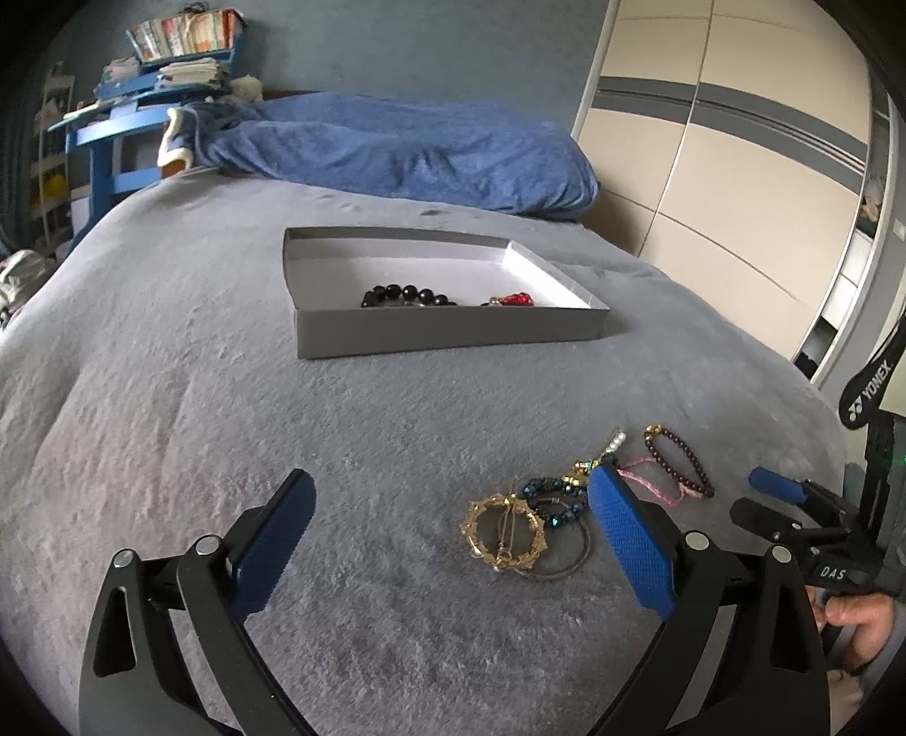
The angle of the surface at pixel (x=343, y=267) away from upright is 87°.
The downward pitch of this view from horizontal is 35°.
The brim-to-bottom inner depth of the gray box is 3.4 cm.
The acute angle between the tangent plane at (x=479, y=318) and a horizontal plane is 88°.
